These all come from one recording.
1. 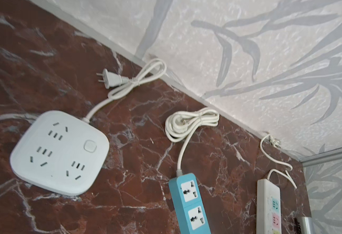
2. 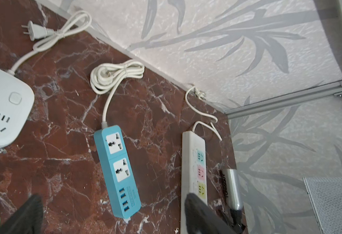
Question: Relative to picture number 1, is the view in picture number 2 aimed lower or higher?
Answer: lower

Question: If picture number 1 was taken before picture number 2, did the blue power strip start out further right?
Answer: yes

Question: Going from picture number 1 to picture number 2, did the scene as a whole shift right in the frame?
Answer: no

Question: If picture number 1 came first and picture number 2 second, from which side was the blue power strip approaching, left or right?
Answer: right

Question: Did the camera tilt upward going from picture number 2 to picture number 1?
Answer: yes

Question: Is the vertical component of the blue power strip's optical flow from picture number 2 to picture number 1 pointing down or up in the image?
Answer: down

